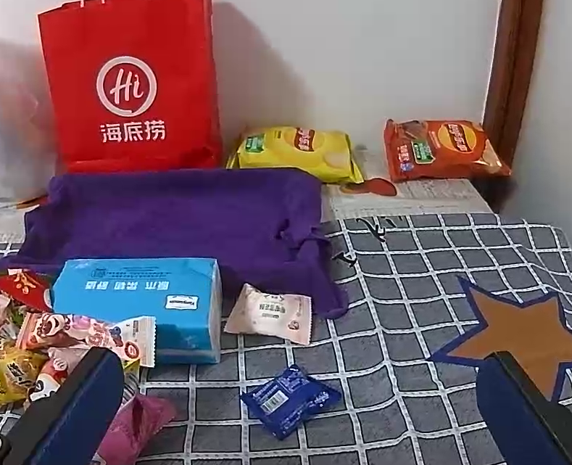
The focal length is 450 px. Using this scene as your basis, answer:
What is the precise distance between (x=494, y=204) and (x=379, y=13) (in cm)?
40.2

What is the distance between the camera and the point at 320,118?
711 mm

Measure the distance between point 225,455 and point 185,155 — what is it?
1.365 feet

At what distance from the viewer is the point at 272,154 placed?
62.6 centimetres

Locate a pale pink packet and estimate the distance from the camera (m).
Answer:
(270, 311), 0.409 m

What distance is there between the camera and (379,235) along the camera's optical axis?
0.524 meters

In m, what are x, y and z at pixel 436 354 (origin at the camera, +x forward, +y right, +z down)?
(0.378, 0.135, 0.110)

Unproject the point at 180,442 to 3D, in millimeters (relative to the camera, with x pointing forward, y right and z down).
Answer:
(308, -81, 159)

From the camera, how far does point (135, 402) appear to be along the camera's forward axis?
0.277 m

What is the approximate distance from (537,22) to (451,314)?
49.7 centimetres

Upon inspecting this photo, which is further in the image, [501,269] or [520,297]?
[501,269]

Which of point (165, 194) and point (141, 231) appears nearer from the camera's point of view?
point (141, 231)

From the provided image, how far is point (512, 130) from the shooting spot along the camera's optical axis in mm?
686

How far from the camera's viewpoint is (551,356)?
14.17 inches

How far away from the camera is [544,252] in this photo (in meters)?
0.513

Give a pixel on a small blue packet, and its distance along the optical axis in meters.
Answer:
(289, 400), 0.334 meters

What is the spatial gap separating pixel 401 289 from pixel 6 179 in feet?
1.833

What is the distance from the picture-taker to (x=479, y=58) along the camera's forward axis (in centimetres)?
66.3

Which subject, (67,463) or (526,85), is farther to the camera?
(526,85)
